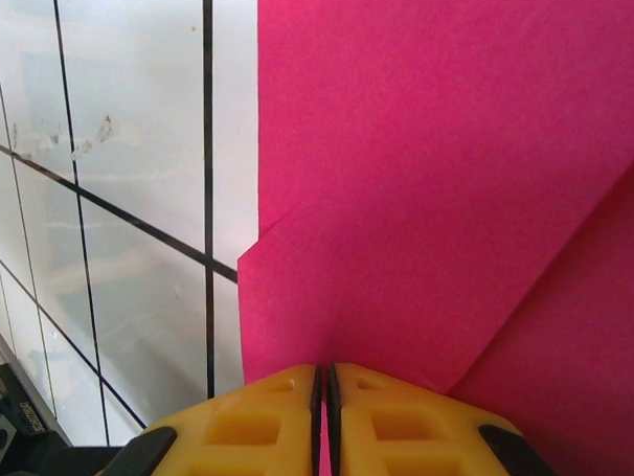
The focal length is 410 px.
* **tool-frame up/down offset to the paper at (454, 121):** Up by 0.059 meters
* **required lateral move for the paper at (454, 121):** Right
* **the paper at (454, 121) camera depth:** 0.064 meters
